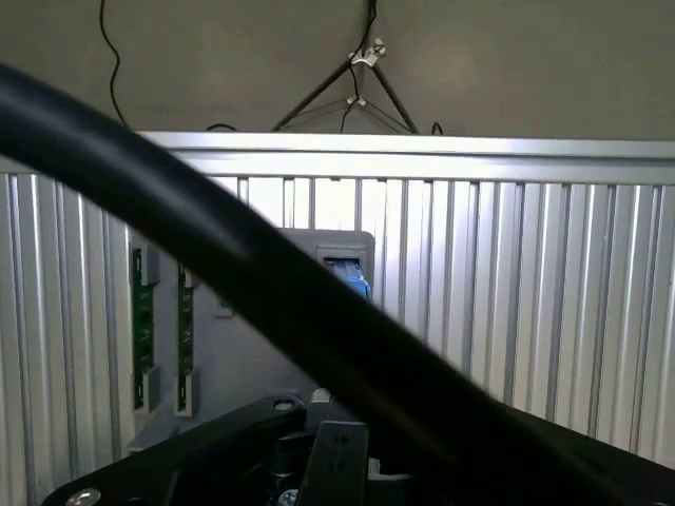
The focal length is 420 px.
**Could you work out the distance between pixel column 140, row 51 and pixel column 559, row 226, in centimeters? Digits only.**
121.9

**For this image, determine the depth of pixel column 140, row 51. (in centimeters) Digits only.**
115.3

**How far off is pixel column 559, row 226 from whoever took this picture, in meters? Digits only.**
0.366

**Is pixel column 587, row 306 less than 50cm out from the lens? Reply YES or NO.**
YES

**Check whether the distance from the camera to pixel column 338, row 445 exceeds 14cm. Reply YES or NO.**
NO

